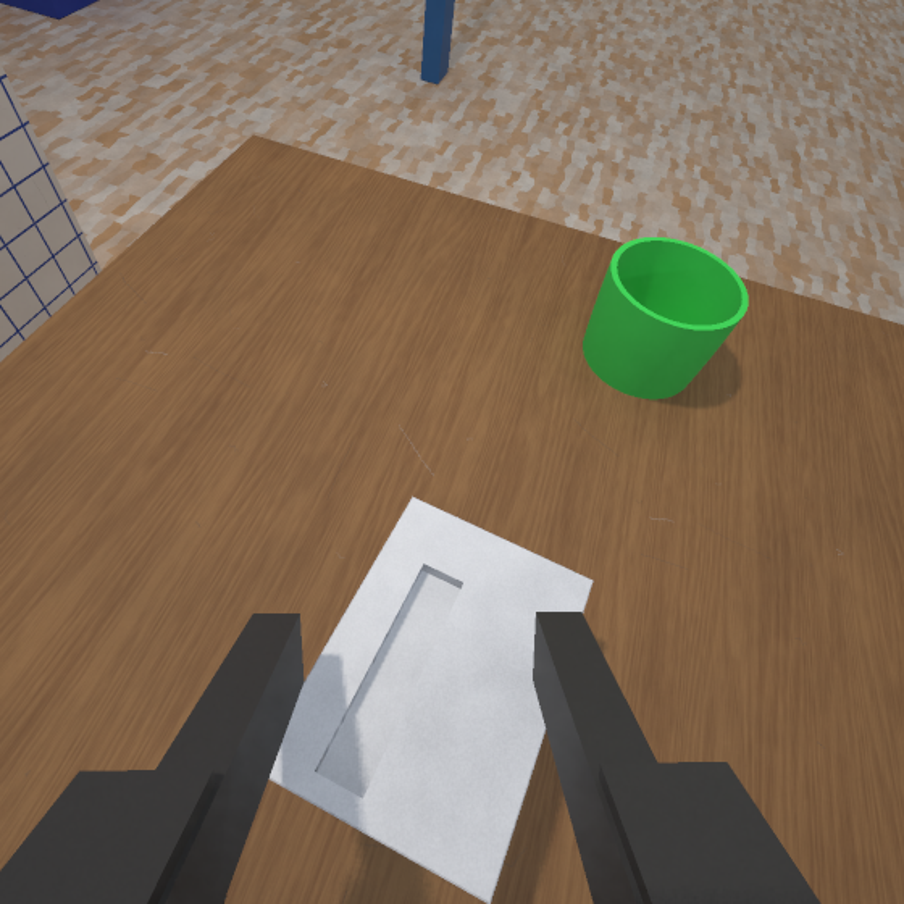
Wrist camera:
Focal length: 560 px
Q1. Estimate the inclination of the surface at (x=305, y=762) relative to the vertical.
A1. 89°

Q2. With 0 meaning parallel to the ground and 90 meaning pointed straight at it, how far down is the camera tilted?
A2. 55°

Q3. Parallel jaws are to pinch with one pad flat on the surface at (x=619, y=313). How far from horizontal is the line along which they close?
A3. 2°

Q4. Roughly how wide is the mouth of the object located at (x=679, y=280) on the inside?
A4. 2.7 inches

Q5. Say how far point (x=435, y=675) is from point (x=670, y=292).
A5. 11.0 inches

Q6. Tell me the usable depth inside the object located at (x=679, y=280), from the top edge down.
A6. 2.2 inches

